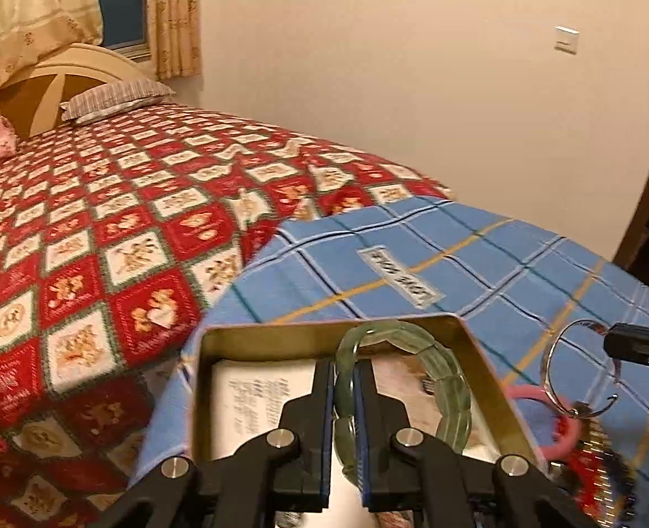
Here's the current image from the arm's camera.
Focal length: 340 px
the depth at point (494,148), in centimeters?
123.5
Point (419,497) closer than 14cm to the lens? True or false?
True
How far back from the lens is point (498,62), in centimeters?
105.1
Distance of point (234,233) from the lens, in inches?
16.3
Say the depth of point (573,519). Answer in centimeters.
3.9
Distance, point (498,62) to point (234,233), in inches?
50.0
